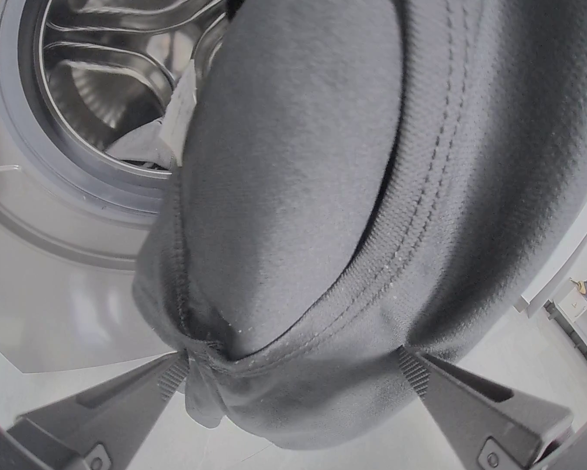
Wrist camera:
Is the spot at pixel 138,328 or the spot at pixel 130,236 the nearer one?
spot at pixel 130,236
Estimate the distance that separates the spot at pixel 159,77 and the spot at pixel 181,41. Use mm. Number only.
76
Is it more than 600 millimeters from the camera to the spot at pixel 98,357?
nope
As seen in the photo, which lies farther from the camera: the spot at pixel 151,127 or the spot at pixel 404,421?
spot at pixel 404,421
